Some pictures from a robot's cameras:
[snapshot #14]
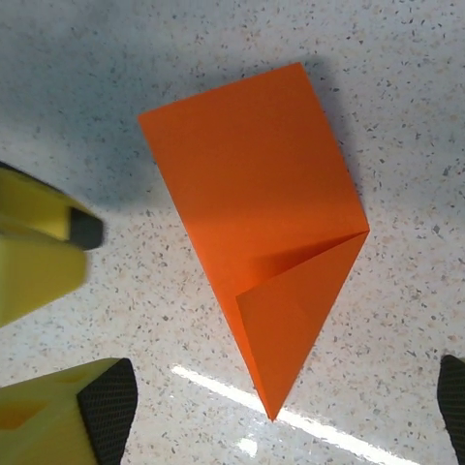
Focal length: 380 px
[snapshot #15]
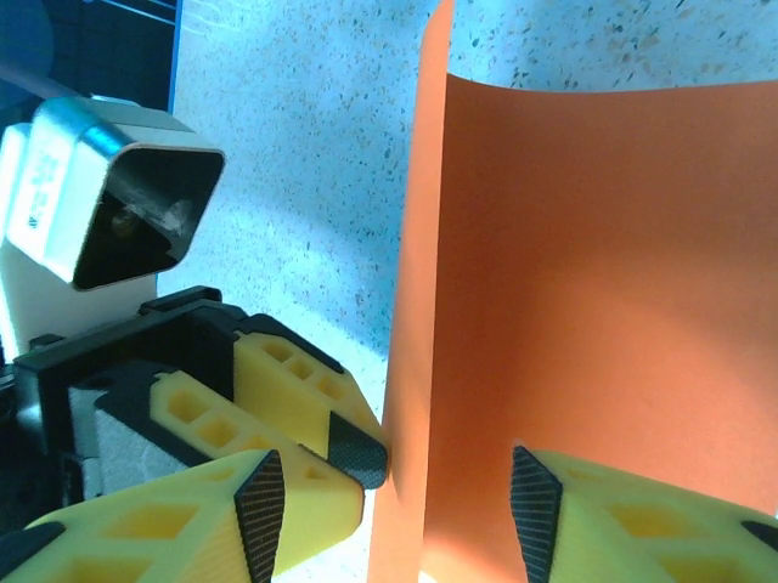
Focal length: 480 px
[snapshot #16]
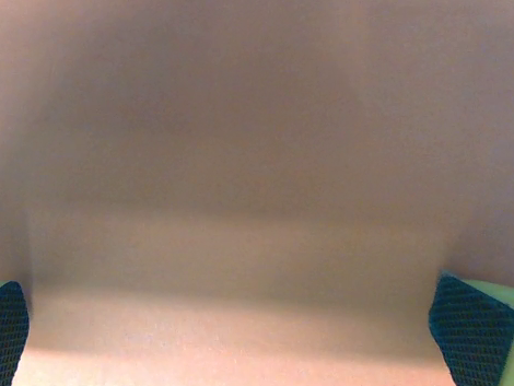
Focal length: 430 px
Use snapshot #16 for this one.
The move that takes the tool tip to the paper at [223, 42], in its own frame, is 2mm to the left, 52mm up and 19mm forward.
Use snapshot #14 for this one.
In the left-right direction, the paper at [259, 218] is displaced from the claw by 15mm to the left.
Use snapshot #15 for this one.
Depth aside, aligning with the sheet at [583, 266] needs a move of 56mm to the right and 17mm up.
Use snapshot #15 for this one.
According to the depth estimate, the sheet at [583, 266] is 143mm from the camera.
